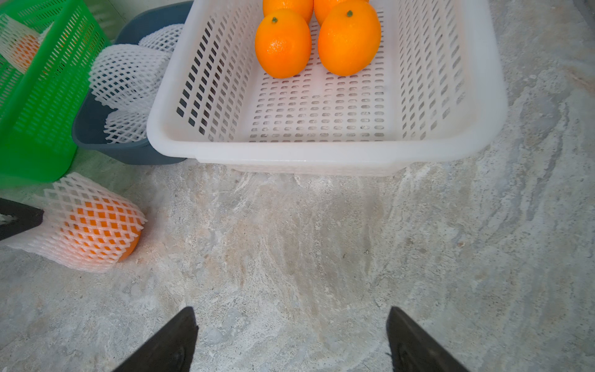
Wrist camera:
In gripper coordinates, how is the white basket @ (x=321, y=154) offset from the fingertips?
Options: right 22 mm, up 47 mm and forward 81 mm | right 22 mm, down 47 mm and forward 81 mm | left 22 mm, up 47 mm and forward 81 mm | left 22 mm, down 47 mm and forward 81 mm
right 22 mm, up 47 mm and forward 81 mm
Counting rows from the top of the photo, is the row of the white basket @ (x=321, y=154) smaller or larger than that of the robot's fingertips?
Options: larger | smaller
smaller
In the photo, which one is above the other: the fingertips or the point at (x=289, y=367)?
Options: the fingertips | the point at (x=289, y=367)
the fingertips
